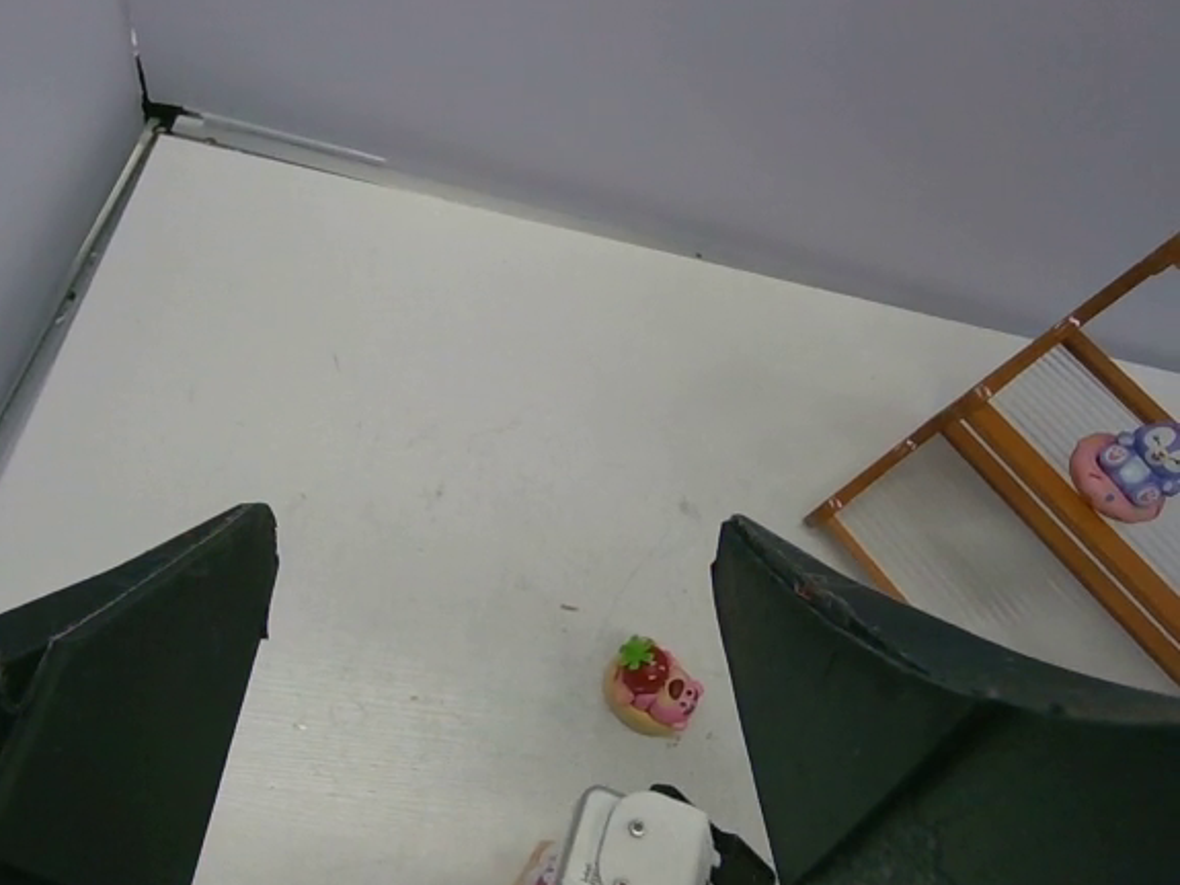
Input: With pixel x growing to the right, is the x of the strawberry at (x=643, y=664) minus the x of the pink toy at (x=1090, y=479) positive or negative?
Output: negative
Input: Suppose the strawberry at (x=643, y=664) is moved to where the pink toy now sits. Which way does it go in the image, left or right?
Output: right
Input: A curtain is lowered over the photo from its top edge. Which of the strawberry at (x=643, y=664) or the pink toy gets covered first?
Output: the pink toy
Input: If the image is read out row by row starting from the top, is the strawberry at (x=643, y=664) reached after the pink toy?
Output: yes
